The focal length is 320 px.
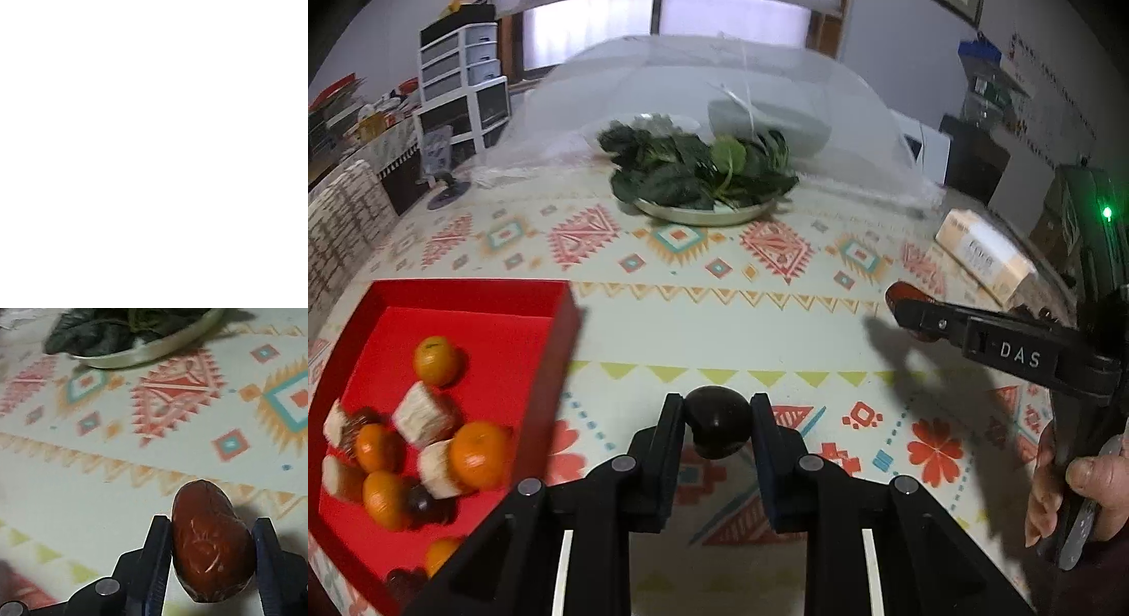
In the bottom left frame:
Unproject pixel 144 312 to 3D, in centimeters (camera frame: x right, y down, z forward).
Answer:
(-1.1, -12.2, 24.7)

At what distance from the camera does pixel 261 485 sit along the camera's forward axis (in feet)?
0.537

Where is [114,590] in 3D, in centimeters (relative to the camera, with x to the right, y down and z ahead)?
(-1.1, 3.4, 8.0)

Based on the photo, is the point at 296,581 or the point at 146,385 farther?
the point at 146,385

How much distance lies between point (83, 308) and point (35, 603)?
0.757 feet

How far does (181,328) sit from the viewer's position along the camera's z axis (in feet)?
0.775

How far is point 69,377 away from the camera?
0.298 metres

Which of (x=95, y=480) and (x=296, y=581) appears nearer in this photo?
(x=296, y=581)

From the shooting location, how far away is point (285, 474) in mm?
162

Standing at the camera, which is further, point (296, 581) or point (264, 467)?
point (264, 467)

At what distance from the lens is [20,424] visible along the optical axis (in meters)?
0.283

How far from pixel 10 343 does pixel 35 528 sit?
34.8 cm

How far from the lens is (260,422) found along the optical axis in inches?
7.39

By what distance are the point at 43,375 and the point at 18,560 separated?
20.3 centimetres

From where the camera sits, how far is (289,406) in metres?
0.186

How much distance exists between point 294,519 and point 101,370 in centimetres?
21.2

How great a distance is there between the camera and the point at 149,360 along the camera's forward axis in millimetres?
259

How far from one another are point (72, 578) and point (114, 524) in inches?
1.57

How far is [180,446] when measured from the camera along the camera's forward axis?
0.652 feet

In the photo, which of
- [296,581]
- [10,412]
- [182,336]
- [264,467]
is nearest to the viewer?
[296,581]

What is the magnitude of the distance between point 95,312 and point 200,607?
238 mm

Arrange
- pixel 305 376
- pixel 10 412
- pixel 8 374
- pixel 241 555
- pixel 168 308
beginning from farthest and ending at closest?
pixel 8 374
pixel 10 412
pixel 168 308
pixel 305 376
pixel 241 555

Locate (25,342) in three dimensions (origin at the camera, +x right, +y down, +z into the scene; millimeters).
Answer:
(-187, -163, 410)
